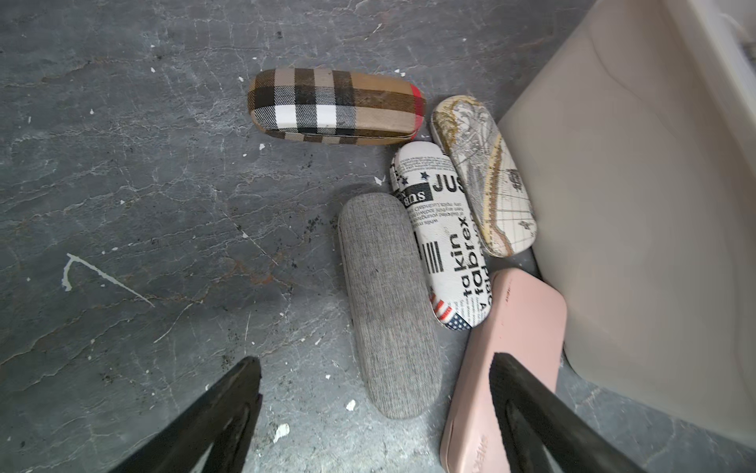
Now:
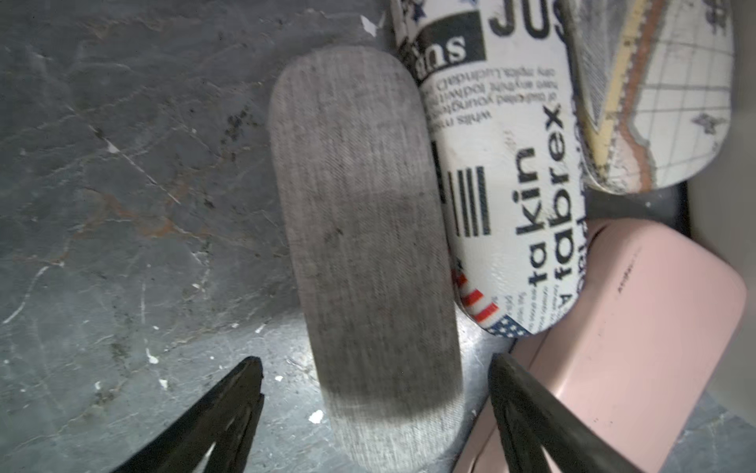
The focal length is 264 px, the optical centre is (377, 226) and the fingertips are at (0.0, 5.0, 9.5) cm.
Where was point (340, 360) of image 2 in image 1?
[378, 338]
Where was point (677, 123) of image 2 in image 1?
[513, 225]
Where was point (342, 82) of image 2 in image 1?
[375, 207]
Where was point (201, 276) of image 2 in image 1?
[285, 307]
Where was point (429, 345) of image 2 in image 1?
[421, 328]
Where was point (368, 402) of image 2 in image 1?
[393, 363]
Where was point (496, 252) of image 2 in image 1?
[447, 280]
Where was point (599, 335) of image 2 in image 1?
[502, 324]
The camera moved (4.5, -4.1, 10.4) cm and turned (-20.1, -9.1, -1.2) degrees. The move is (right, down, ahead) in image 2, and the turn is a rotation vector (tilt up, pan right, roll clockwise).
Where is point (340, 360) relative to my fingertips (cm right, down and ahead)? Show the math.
Match in image 1: (378, 338)
Lens distortion: small
Without the rotation = (378, 338) rotated by (20.1, 9.1, 1.2) degrees = (418, 240)
Disparity in y = 240 - 360 = -120 px
Pixels from centre = 240 - 226 = 14 px
Depth = (focal length * move down - pixels from centre * move ahead) / disparity = (264 * (-4.1) - 14 * 10.4) / (-120) = (-1082.4 - 145.6) / (-120) = -1228 / (-120) = 10.2 cm
Right of the camera ~ -1.4 cm
Down from the camera ~ 4.9 cm
From the fingertips = (right, down, depth) - fingertips = (-1.4, 4.9, 10.2) - (0.0, 5.0, 9.5) = (-1.4, -0.1, 0.7) cm
Between the fingers? maybe
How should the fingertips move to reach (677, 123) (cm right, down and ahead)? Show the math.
Match in image 1: (513, 225)
Lens distortion: small
Without the rotation = (513, 225) rotated by (20.1, 9.1, 1.2) degrees = (585, 127)
Disparity in x = 585 - 677 = -92 px
Pixels from centre = 585 - 377 = 208 px
Depth = (focal length * move right - pixels from centre * move ahead) / disparity = (264 * 4.5 - 208 * 10.4) / (-92) = (1188 - 2163.2) / (-92) = -975.2 / (-92) = 10.6 cm
Right of the camera ~ 12.1 cm
Down from the camera ~ -3.8 cm
From the fingertips = (right, down, depth) - fingertips = (12.1, -3.8, 10.6) - (0.0, 5.0, 9.5) = (12.1, -8.8, 1.1) cm
Between the fingers? no
